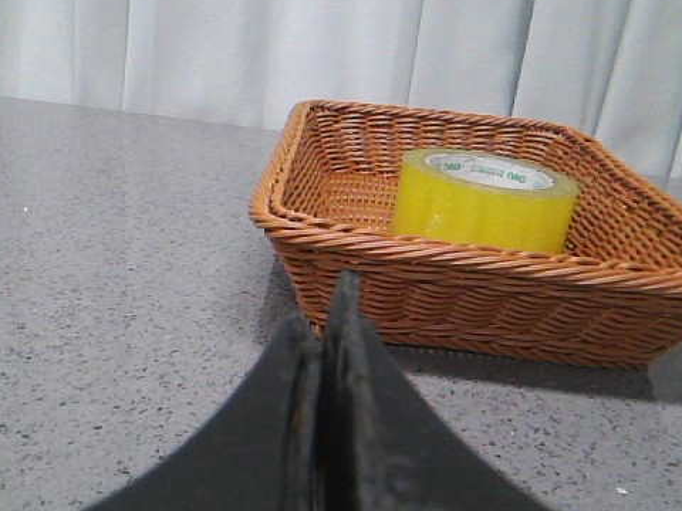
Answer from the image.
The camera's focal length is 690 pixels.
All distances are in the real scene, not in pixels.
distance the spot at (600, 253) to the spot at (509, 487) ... 398mm
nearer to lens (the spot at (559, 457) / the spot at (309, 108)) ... the spot at (559, 457)
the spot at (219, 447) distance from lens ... 79mm
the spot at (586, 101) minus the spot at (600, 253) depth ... 320mm
